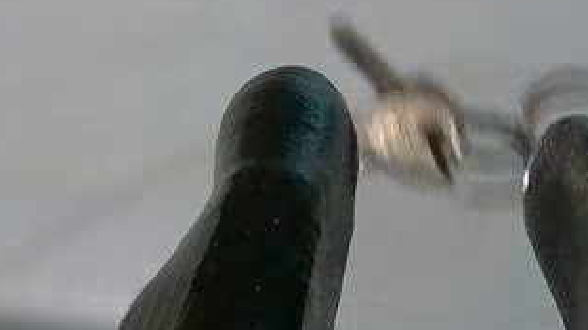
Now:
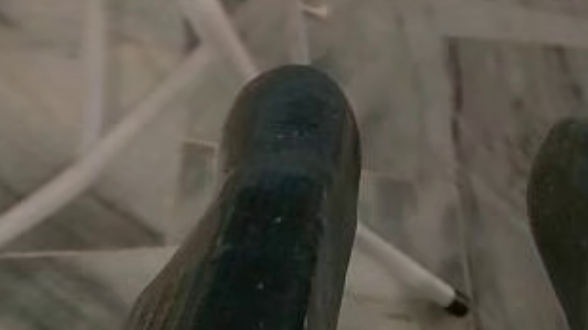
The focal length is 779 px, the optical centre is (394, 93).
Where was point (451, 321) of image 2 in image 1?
out of view
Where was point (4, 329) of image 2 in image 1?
out of view
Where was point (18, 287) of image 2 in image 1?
out of view
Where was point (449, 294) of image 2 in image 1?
out of view
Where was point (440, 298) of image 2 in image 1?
out of view
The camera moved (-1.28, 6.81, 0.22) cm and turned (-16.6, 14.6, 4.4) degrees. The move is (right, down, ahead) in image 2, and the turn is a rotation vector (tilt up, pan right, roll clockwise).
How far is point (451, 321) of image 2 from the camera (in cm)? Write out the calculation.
Same point in image 1: out of view, so can't triangulate
Estimated depth ≈ 91.7 cm
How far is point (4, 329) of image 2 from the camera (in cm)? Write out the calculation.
Same point in image 1: out of view, so can't triangulate
Estimated depth ≈ 77.6 cm
